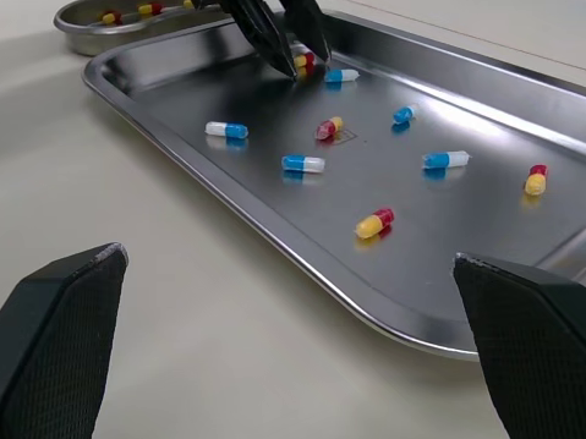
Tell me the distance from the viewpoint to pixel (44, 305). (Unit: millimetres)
approximately 66 millimetres

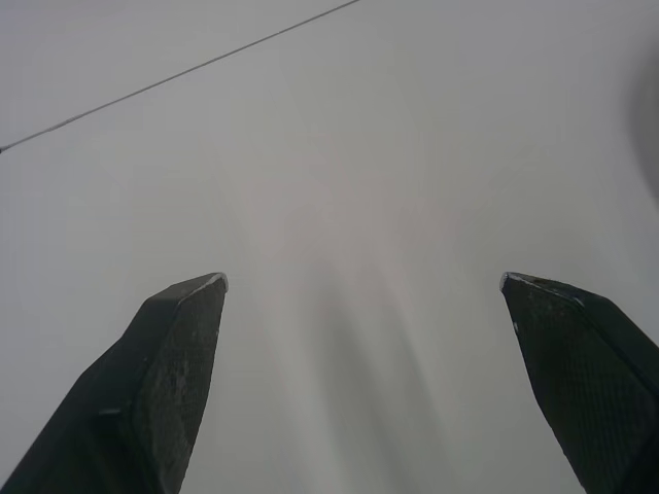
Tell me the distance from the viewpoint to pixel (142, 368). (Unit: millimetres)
approximately 58 millimetres

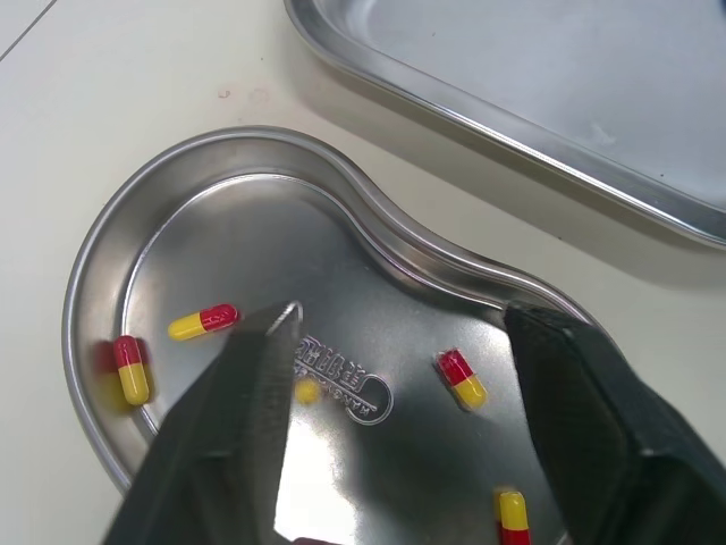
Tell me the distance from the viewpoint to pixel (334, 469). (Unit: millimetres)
approximately 138 millimetres

